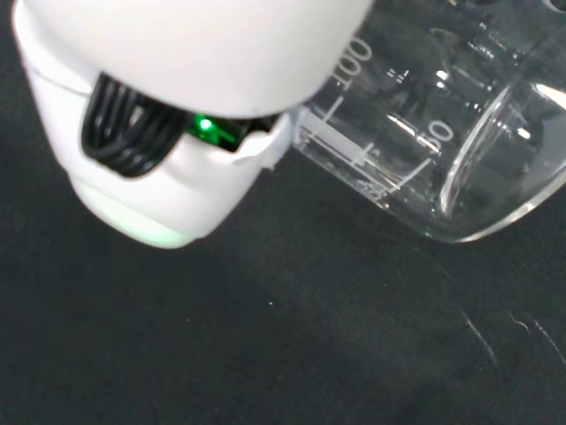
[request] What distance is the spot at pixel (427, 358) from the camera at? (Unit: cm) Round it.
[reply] about 23 cm
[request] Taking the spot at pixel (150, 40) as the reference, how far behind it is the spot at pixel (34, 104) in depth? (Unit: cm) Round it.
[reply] about 15 cm
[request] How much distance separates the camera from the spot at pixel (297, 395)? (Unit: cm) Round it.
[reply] about 22 cm
